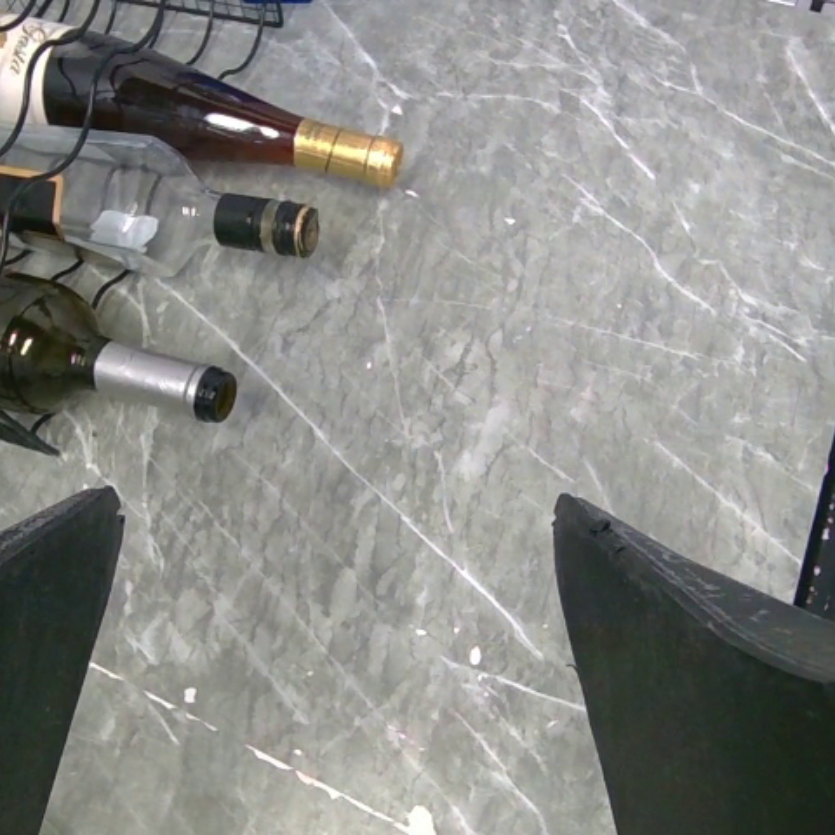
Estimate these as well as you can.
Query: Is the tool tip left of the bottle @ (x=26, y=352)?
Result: No.
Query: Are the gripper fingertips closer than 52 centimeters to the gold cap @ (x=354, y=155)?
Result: Yes.
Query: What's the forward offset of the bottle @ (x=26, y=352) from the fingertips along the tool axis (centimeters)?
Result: 19 centimeters.
